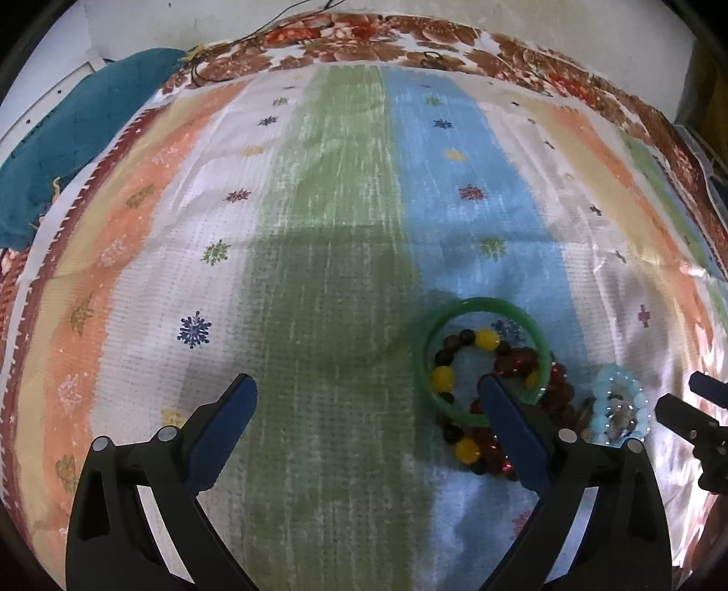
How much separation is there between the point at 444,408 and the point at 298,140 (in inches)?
9.90

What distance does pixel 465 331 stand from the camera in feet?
0.48

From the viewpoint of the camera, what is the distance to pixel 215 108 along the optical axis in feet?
0.93

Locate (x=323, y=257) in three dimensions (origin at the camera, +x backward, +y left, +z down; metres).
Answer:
(-0.170, 0.028, -0.026)

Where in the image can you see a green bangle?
(455, 309)

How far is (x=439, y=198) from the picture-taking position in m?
0.20

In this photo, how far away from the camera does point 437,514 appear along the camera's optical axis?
10.2 centimetres

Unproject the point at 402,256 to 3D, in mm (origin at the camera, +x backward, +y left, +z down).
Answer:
(-172, -21, -27)

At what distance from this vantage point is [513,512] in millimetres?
100

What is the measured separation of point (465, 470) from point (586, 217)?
0.774ft

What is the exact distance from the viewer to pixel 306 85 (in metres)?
0.30

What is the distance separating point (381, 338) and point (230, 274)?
0.10 meters

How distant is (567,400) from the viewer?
4.92 inches

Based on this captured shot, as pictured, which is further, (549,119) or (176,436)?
(549,119)

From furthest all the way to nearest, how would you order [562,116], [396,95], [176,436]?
[562,116], [396,95], [176,436]

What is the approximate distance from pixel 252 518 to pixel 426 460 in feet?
0.30

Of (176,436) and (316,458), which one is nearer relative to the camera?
(176,436)

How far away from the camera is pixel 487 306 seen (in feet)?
0.49

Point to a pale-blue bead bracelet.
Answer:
(619,409)
